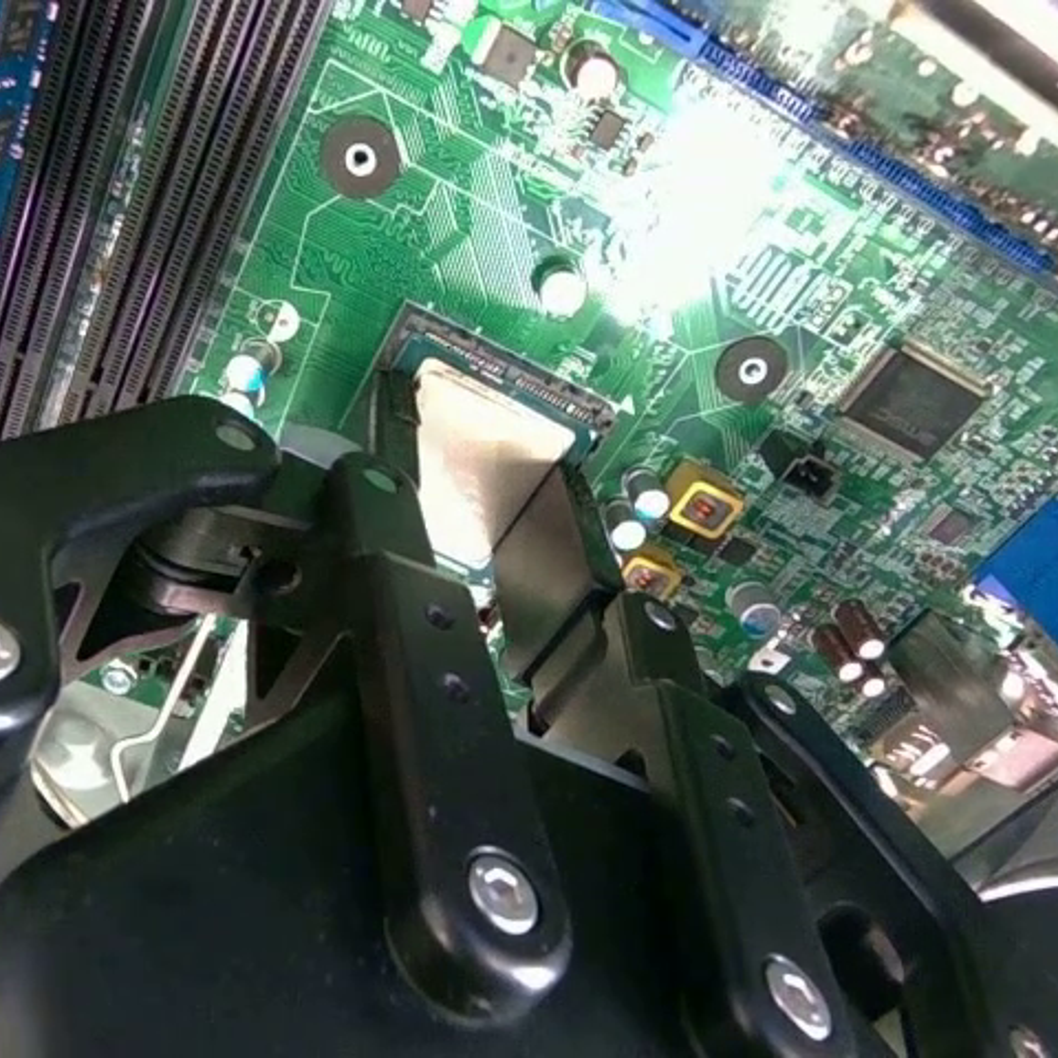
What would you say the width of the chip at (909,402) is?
1.6 cm.
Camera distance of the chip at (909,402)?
15.3 cm.
